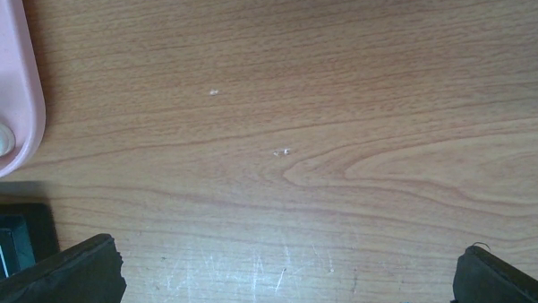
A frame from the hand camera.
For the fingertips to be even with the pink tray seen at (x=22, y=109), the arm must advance 75 millimeters.
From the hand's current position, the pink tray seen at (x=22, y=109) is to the left.
